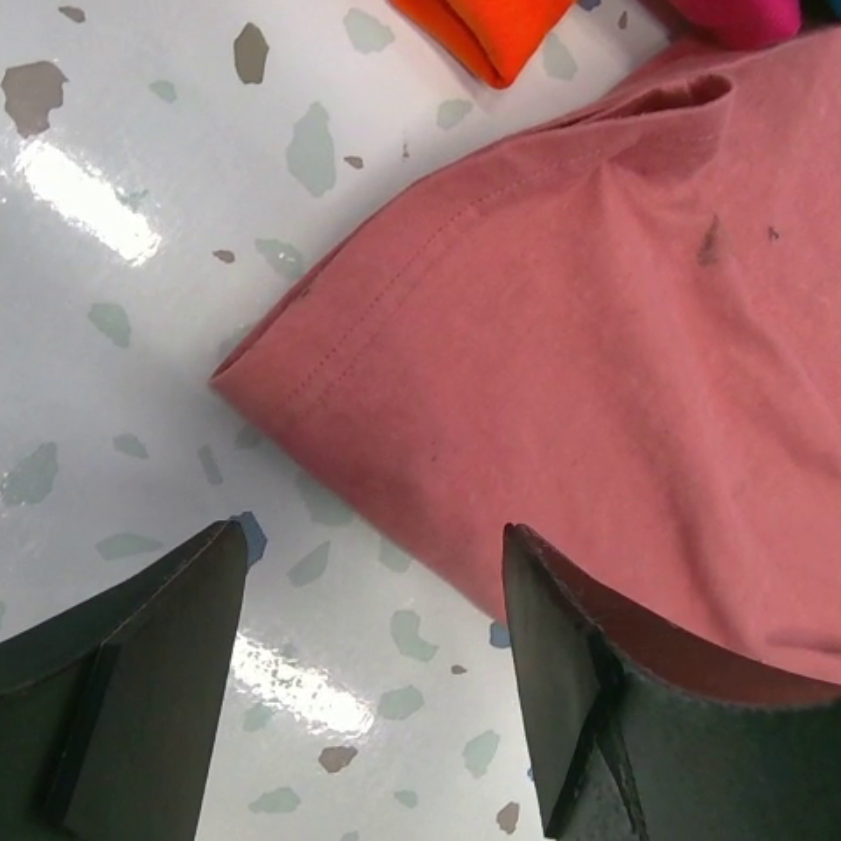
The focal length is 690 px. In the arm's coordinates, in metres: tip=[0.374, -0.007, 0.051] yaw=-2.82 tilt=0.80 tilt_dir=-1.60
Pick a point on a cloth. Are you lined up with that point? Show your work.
Cloth: at (652, 333)
Spot straight below the gripper: (327, 502)
Error right in the image ≈ 0.104 m
Error up in the image ≈ 0.047 m
Image right, in the arm's axes = (cos(yaw), sin(yaw)) = (cos(-2.82), sin(-2.82)) = (-0.949, -0.316)
Image up, in the arm's axes = (-sin(yaw), cos(yaw)) = (0.316, -0.949)
Move = error right · image right + error up · image up = 0.104 · (-0.949, -0.316) + 0.047 · (0.316, -0.949) = (-0.084, -0.077) m
Target = tip + move = (0.374, -0.007) + (-0.084, -0.077) = (0.290, -0.084) m
Distance to move = √((-0.084)² + (-0.077)²) = 0.114 m
Lined up (within 0.02 m)? 0.114 ≥ 0.02, so no
